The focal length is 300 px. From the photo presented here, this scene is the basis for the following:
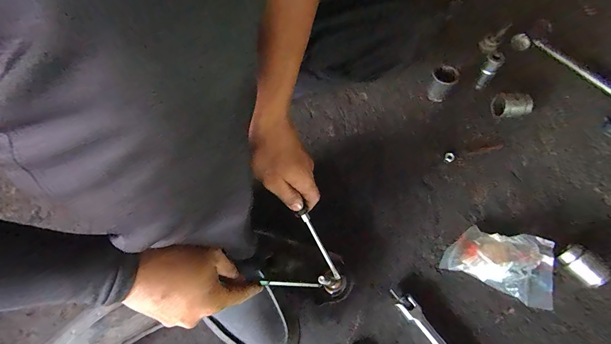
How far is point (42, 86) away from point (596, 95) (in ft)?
3.200

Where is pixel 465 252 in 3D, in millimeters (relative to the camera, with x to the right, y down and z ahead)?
(266, 133, 504)

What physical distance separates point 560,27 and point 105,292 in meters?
1.428

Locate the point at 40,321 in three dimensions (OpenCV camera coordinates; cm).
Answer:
(-44.0, 24.8, 50.4)

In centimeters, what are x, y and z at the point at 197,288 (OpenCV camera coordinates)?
(-11.0, 11.9, 31.0)

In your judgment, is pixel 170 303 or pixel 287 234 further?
pixel 287 234

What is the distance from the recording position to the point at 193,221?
0.709 ft

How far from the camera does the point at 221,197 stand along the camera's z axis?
20.5cm

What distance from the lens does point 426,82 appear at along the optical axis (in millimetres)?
662

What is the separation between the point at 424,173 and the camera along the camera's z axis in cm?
59.6

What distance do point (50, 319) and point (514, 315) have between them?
2.447 feet

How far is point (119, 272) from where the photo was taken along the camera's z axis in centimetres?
27.0

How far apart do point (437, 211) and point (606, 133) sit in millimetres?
442

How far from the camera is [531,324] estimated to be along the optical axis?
18.29 inches

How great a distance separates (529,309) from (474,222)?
0.489 feet

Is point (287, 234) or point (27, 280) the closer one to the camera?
point (27, 280)

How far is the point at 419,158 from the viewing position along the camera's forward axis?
24.32 inches

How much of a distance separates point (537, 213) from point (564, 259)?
0.091 m

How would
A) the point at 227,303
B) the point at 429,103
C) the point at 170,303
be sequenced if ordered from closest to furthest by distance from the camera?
1. the point at 170,303
2. the point at 227,303
3. the point at 429,103

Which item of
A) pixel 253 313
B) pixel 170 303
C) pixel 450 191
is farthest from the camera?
pixel 450 191

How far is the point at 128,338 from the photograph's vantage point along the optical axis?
46.3 cm

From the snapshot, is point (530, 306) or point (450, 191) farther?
point (450, 191)

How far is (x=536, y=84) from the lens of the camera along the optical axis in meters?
0.812
